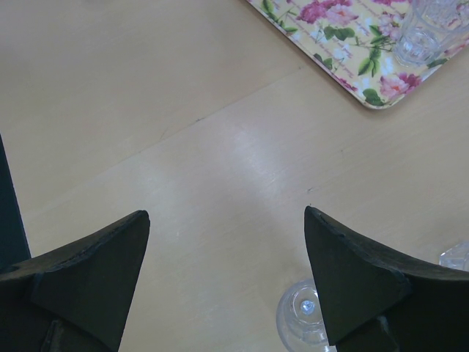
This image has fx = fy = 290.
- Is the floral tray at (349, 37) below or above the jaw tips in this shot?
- Above.
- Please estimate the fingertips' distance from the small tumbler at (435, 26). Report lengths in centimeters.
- 35.7 cm.
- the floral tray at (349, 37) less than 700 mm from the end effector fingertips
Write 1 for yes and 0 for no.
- 1
